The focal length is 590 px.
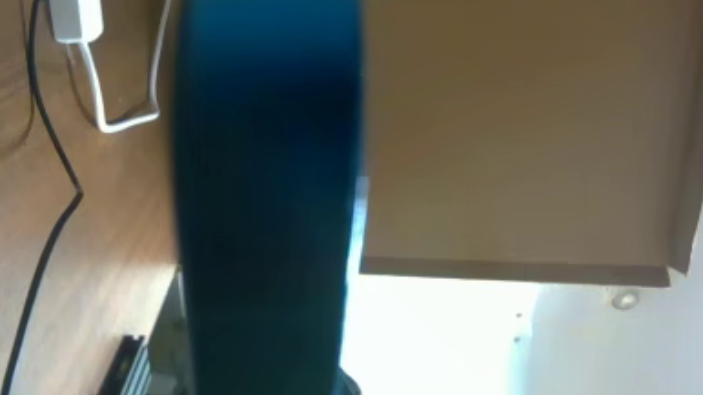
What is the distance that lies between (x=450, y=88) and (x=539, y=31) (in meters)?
0.143

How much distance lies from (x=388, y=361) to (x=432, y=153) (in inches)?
83.44

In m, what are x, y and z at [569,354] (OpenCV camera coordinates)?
(0.988, 0.716, 2.912)

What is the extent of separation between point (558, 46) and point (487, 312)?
2.105 metres

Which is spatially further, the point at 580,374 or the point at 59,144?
the point at 580,374

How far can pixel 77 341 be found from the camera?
0.503 meters

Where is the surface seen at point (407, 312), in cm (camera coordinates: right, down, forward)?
(24.2, 51.7, 278.1)

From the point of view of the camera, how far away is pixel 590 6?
846 millimetres

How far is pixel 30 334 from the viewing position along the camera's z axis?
1.361 ft

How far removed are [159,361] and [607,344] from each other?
2.656 m

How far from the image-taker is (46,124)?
439mm

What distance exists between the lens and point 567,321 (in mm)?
2855

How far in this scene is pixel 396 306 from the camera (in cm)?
276.9

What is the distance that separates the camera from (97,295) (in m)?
0.553

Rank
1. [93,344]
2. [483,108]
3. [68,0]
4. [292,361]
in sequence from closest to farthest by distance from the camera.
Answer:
[292,361] < [68,0] < [93,344] < [483,108]

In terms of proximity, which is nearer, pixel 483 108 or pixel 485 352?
pixel 483 108

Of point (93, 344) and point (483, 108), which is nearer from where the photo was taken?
point (93, 344)

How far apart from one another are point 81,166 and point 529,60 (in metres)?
0.633

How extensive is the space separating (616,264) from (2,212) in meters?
0.895

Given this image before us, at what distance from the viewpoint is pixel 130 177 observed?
64.9 centimetres

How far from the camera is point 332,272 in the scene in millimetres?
57

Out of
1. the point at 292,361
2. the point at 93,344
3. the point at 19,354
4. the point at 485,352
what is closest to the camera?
the point at 292,361

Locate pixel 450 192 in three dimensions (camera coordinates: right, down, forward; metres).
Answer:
(0.149, -0.010, 0.934)
